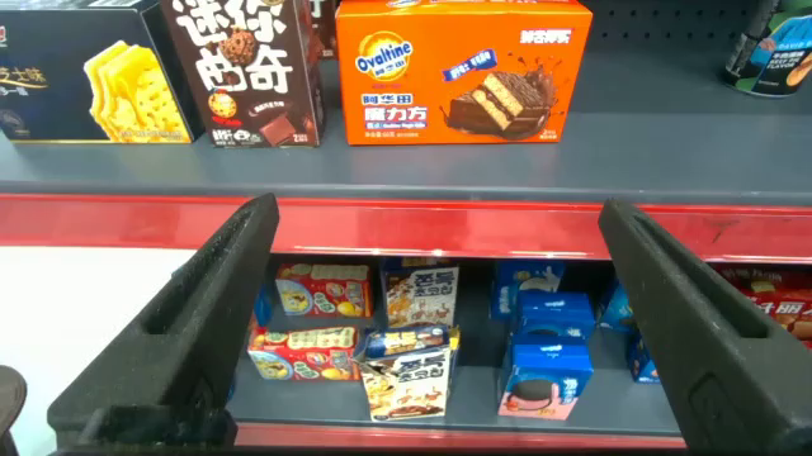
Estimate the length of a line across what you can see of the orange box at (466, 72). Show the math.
Real size ~ 17.1 cm
Edge pixels: (340, 72), (577, 72)
Apparent size = 577 - 340 = 237 px
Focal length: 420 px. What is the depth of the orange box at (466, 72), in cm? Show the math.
Depth = focal length * real size / apparent size = 420 * 17.1 / 237 = 30.3 cm
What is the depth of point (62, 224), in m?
0.31
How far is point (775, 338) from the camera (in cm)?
7.7
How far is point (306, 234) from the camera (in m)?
0.30
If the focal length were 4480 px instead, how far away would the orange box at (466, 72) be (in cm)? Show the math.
Depth = focal length * real size / apparent size = 4480 * 17.1 / 237 = 323.2 cm
